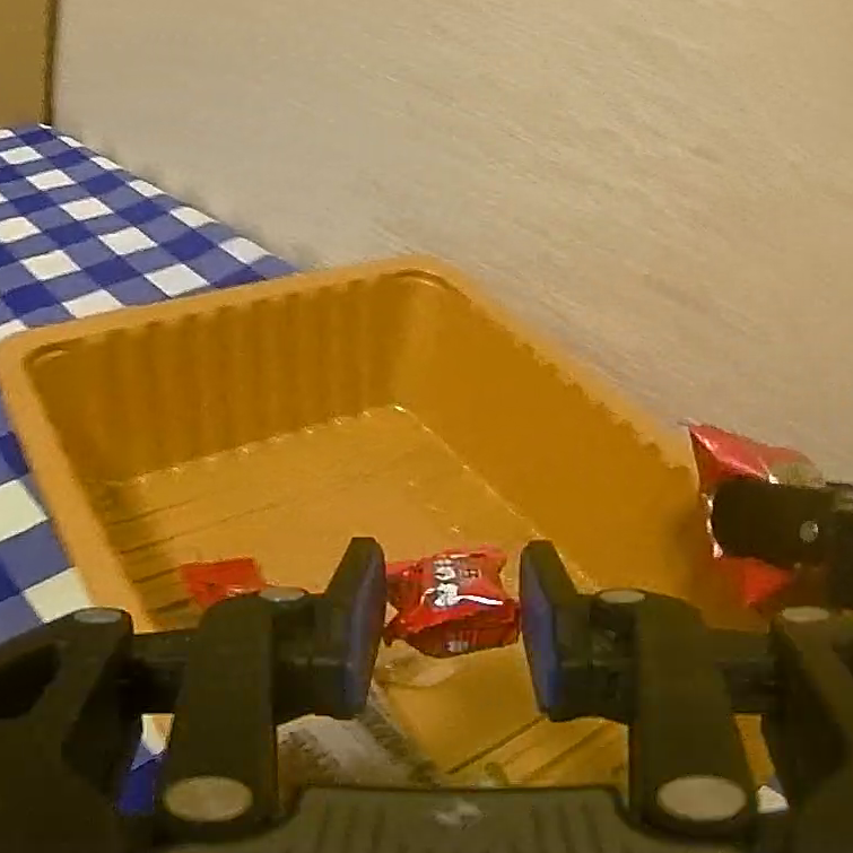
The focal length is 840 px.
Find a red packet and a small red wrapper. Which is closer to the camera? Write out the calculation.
Red packet: pixel (719, 451), depth ≈ 22.2 cm
Small red wrapper: pixel (450, 599), depth ≈ 14.5 cm
Compare the depths: 14.5 < 22.2
Closer: small red wrapper
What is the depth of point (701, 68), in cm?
32.4
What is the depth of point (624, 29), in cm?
33.9
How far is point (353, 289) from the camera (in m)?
0.372
